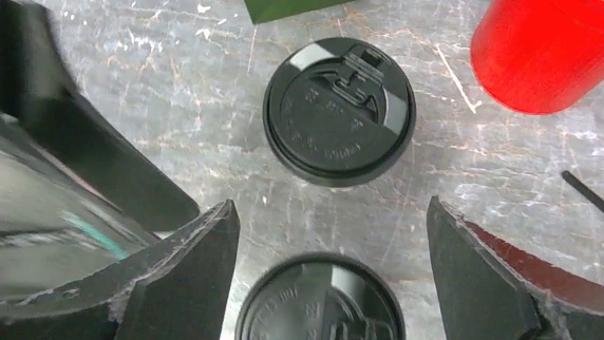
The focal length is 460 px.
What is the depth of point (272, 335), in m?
0.232
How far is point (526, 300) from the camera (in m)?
0.073
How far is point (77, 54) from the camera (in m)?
0.399
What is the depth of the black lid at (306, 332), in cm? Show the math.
True size ≈ 8.7 cm
Edge pixels: (236, 332), (403, 332)
Size in pixels = 403 - 236 = 167 px
Distance from the camera = focal length * true size / size in pixels = 460 * 8.7 / 167 = 24.0 cm
